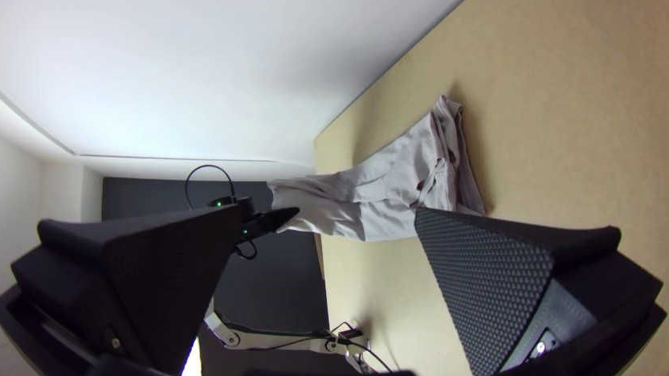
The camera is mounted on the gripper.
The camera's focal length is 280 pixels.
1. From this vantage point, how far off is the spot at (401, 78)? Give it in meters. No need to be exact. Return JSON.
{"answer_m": 0.52}
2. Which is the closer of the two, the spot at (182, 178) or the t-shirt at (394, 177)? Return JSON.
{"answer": "t-shirt at (394, 177)"}
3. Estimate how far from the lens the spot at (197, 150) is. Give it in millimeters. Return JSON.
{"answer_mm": 1084}
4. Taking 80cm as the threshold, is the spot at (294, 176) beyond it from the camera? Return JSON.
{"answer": true}
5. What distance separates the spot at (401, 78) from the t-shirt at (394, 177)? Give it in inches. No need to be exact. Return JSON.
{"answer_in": 8}
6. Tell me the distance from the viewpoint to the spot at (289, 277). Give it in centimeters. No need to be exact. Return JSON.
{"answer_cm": 188}
